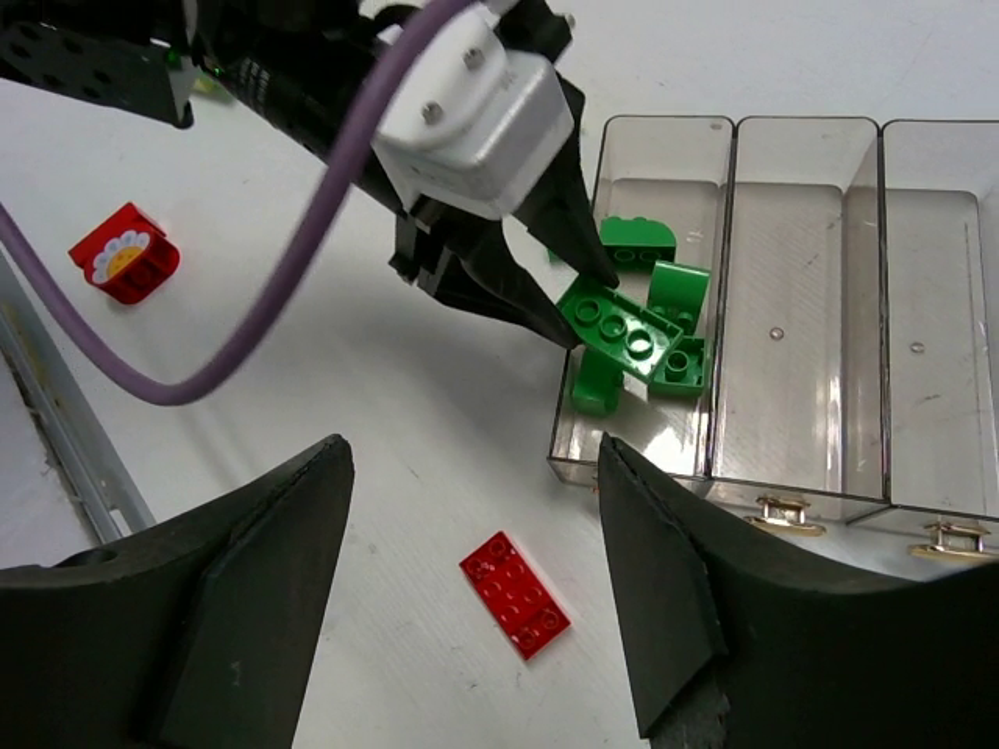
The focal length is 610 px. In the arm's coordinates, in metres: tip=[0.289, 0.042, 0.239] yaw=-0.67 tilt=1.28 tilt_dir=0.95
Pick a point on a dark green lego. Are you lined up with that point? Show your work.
Dark green lego: at (612, 323)
Where the gripper would land if lowered vertically: (557, 559)
Error right in the image ≈ 0.039 m
Error up in the image ≈ 0.113 m
Image right, in the arm's axes = (cos(yaw), sin(yaw)) = (cos(-0.67), sin(-0.67)) = (0.784, -0.621)
Image up, in the arm's axes = (-sin(yaw), cos(yaw)) = (0.621, 0.784)
Move = error right * image right + error up * image up = 0.039 * (0.784, -0.621) + 0.113 * (0.621, 0.784) = (0.101, 0.064) m
Target = tip + move = (0.289, 0.042) + (0.101, 0.064) = (0.390, 0.106) m
Distance to move = sqrt(0.101^2 + 0.064^2) = 0.120 m
Lined up (within 0.02 m)? 0.120 >= 0.02, so no
